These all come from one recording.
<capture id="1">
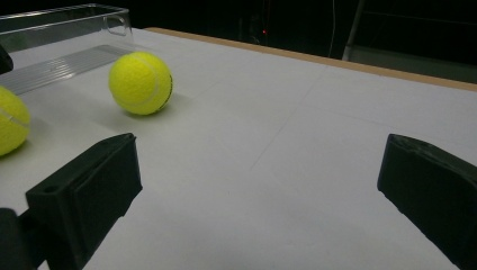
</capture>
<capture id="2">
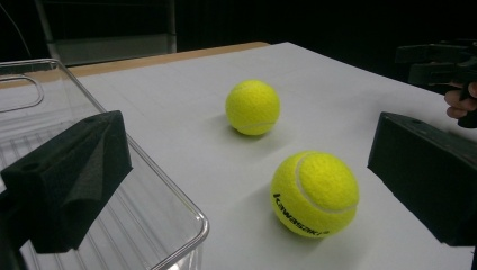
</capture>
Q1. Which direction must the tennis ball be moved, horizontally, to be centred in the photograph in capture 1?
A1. right

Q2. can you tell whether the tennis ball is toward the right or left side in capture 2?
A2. right

